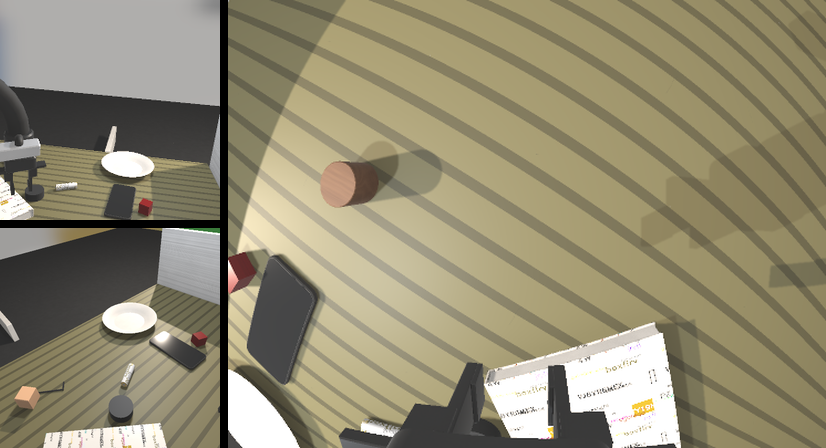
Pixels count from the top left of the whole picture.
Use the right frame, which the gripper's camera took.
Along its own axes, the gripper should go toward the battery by 16.4 cm left and 15.2 cm down.
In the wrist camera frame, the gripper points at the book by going down.
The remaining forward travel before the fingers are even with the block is 11.5 cm.
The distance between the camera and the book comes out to 27.2 cm.
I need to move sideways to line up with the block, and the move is 31.1 cm left.
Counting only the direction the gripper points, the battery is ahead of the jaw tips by 13.6 cm.
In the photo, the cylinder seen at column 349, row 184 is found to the left of the gripper.
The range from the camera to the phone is 28.2 cm.
